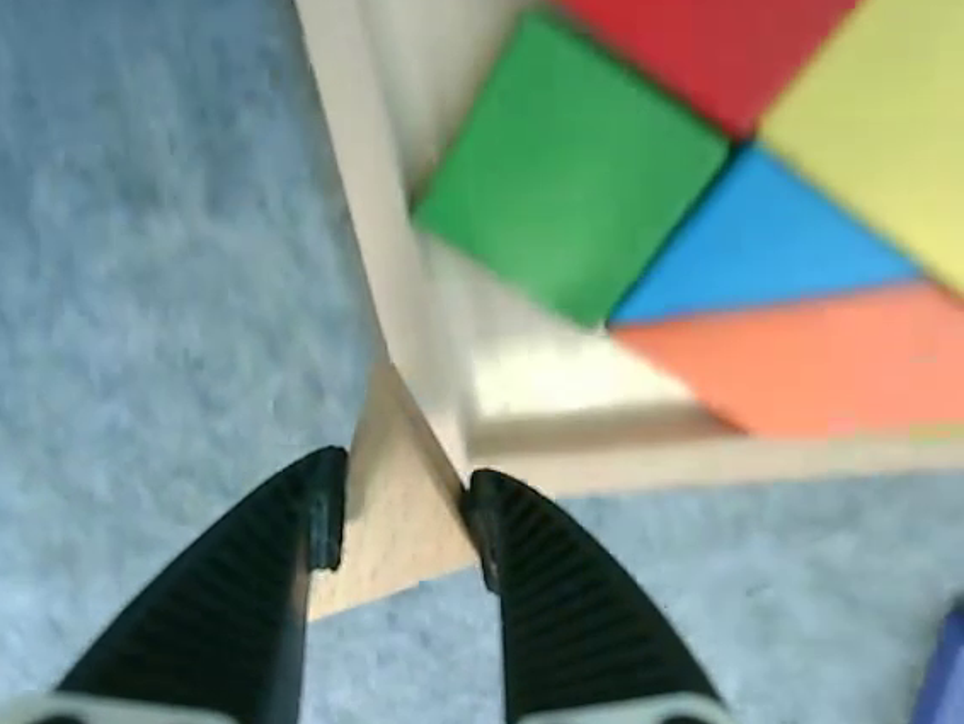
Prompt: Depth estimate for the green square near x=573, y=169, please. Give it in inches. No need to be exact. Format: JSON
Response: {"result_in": 5}

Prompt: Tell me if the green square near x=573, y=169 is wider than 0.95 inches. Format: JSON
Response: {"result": true}

